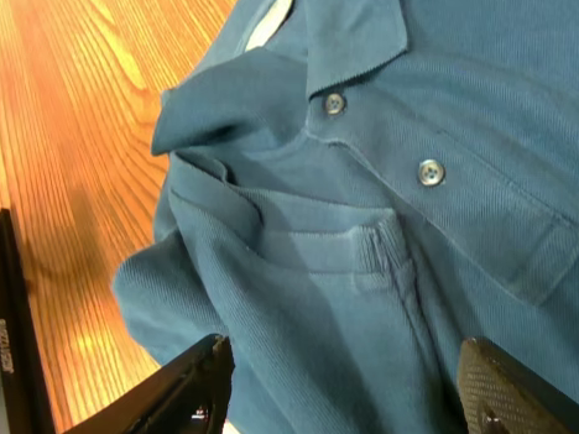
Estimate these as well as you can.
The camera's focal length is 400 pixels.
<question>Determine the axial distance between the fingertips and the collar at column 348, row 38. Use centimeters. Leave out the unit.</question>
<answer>14.4</answer>
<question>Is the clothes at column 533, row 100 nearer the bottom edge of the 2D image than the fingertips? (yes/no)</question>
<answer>No.</answer>
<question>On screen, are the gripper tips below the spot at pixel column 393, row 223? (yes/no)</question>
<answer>Yes.</answer>
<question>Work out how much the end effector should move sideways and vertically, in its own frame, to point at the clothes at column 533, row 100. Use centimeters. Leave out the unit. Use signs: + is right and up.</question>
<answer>7.8, 4.3</answer>
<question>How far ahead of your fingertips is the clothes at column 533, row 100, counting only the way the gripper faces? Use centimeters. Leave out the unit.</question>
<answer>9.9</answer>
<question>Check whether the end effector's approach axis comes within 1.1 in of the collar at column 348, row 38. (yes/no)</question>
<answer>No.</answer>
